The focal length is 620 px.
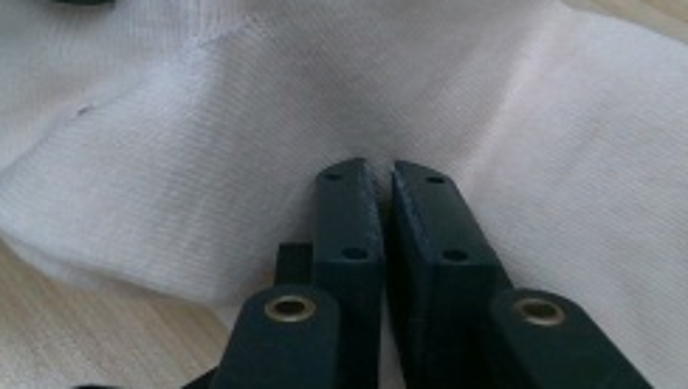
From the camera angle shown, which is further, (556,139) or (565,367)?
(556,139)

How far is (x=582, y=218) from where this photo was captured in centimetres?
9.6

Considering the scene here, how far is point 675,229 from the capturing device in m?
0.092

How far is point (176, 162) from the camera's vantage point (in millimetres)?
72

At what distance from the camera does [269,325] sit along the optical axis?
6.2 centimetres

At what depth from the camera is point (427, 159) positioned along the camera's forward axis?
10.4 cm

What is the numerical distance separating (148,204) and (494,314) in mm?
42

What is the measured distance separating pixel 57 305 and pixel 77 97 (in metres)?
0.053

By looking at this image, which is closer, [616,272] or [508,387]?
[508,387]

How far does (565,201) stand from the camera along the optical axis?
9.8cm

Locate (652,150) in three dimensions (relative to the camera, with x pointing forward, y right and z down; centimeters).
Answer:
(9.7, 4.9, -0.7)

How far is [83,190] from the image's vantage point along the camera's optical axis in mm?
72

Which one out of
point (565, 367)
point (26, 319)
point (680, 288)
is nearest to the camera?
point (565, 367)

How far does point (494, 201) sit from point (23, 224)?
0.070 m

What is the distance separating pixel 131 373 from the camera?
0.105 metres

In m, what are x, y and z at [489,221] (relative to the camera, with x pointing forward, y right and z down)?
(0.101, 0.024, 0.004)

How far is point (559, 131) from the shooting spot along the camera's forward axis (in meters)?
0.103

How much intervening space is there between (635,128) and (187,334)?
8.3 cm

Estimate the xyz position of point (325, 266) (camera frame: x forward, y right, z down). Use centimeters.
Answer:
(7.0, -0.2, 0.8)

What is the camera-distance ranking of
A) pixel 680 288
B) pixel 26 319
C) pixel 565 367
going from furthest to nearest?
1. pixel 26 319
2. pixel 680 288
3. pixel 565 367

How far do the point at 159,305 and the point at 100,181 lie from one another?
1.76 inches

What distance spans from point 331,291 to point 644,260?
0.051m
